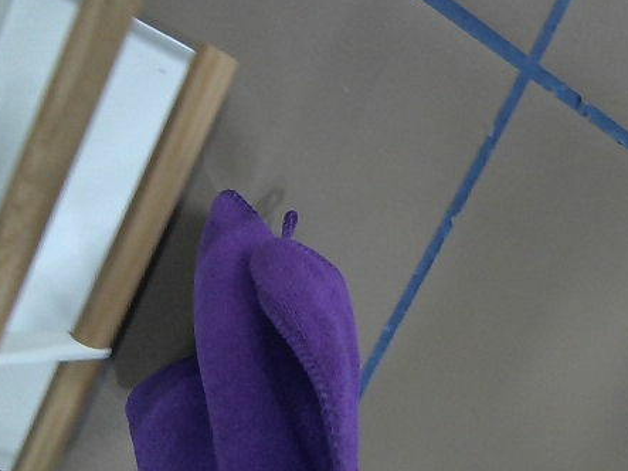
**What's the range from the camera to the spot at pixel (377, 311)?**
42.9 centimeters

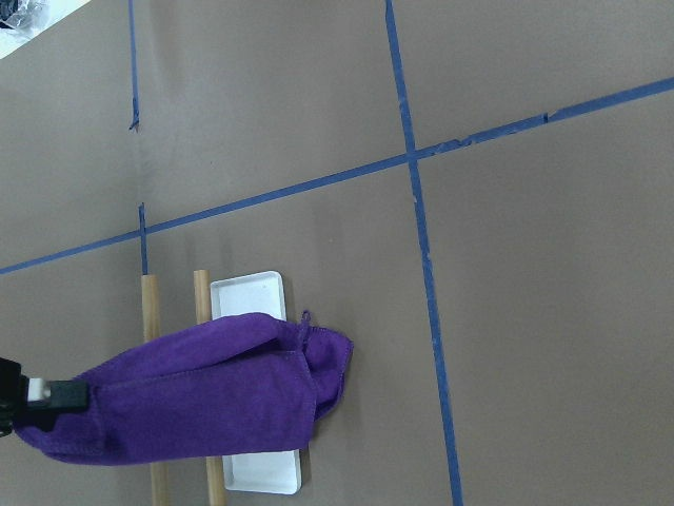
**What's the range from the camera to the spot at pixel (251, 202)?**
59.7 centimeters

